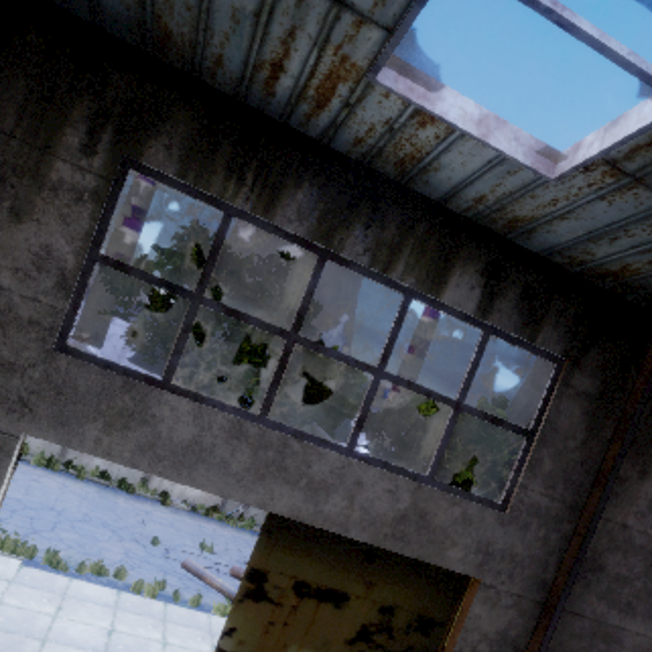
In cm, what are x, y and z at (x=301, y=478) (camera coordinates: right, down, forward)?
(-27, 180, 731)

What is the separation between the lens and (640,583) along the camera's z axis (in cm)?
829

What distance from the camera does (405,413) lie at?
91.6 feet

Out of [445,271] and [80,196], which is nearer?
[80,196]

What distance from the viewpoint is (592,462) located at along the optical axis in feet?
26.7

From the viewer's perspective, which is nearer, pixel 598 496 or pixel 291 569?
pixel 291 569

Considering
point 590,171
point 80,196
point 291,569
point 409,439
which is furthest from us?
point 409,439

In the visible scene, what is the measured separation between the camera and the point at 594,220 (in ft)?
22.4

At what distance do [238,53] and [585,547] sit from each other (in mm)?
6800

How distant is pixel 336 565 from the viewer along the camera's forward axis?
758cm

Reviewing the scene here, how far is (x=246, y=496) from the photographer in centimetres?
717

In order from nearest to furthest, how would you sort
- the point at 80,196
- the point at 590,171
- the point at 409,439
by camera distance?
1. the point at 590,171
2. the point at 80,196
3. the point at 409,439

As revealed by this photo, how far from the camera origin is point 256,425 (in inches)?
284

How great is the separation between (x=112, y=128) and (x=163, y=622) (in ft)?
32.0

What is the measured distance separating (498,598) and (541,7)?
21.1 feet

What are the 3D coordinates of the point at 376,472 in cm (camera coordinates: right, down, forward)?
(62, 178, 751)

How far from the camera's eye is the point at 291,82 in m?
6.63

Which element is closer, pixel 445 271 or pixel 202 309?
pixel 445 271

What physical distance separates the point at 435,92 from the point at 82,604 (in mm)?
11170

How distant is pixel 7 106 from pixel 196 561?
524 inches

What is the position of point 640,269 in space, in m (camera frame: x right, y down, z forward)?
(3.58, -0.58, 7.41)

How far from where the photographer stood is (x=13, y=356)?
6724mm

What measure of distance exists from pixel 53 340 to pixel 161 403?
1.21 metres
